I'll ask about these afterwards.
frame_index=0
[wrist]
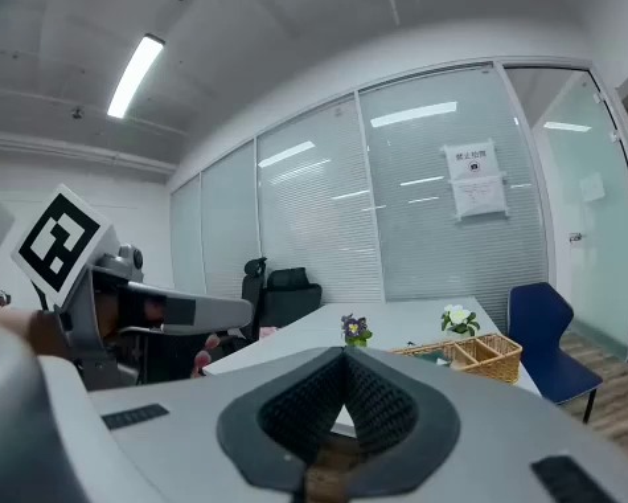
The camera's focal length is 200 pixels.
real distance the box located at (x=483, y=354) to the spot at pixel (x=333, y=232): 1.20 m.
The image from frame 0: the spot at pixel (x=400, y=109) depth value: 1.17 m.
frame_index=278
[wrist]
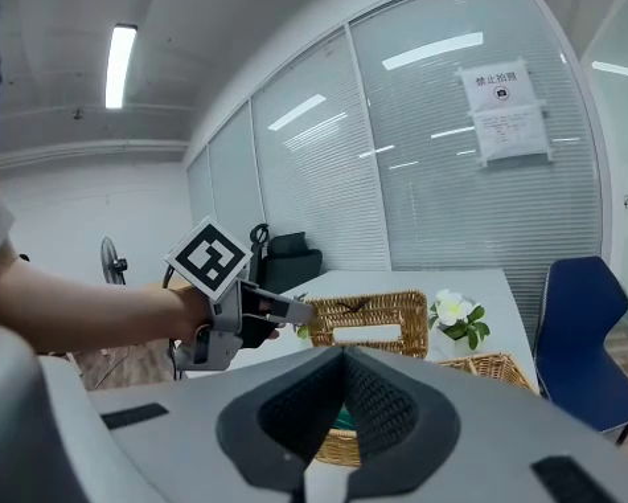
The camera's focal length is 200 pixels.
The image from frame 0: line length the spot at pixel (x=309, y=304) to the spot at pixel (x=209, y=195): 1.94 m.
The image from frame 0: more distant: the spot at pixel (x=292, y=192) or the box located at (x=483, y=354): The spot at pixel (x=292, y=192).
